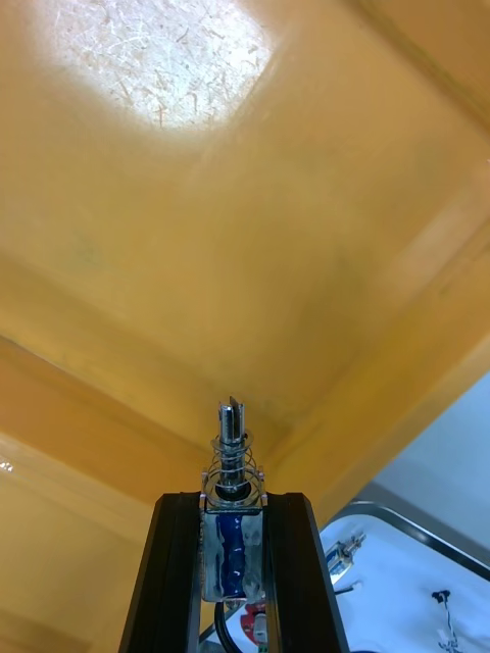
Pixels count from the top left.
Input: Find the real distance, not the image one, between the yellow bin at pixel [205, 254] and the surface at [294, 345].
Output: 3 inches
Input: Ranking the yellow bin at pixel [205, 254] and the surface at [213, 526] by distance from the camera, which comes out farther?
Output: the yellow bin at pixel [205, 254]
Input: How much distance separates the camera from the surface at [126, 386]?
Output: 11 inches
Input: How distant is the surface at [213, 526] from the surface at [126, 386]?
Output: 8 inches
